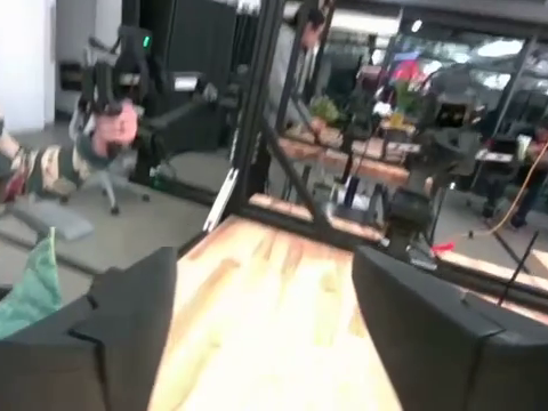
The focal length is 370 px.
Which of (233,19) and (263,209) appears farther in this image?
(233,19)

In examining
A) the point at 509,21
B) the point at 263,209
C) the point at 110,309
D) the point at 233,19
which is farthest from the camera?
the point at 509,21

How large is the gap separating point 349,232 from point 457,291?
789 mm

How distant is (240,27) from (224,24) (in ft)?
0.691

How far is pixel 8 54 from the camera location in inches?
127.97

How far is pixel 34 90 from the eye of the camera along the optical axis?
3.642 metres

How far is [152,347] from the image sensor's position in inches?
3.27

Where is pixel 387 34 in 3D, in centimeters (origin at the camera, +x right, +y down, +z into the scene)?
(132.3, -200.7, 445.7)

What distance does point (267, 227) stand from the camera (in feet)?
2.725

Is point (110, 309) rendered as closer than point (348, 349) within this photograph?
Yes

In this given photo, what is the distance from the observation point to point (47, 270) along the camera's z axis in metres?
0.158

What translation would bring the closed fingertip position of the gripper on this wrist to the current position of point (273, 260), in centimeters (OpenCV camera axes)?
(-0.3, 8.5, 58.6)

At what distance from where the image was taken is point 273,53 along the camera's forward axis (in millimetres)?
744

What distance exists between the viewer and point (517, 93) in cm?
430.4

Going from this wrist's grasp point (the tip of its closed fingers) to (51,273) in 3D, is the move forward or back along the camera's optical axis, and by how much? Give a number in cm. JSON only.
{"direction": "forward", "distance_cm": 4.8}

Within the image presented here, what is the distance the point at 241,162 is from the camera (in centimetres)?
80.9

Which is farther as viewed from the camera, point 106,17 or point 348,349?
point 106,17

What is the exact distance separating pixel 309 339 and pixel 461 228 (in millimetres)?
3659

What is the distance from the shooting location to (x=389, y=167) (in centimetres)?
176.6

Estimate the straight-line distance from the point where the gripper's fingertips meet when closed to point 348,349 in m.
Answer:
0.451

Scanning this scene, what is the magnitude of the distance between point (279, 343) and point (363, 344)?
12.6 centimetres

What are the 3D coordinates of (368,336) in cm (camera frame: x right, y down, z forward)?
(13.4, 18.8, 55.0)

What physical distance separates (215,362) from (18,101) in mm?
4174

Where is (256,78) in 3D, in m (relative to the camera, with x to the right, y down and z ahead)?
(-0.037, -0.258, 0.748)

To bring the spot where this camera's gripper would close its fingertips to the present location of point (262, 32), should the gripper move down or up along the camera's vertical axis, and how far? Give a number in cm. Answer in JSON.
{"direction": "up", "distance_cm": 35.7}

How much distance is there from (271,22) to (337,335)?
0.574 m

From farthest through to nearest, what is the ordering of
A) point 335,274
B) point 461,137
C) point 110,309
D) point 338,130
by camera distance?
1. point 338,130
2. point 335,274
3. point 461,137
4. point 110,309
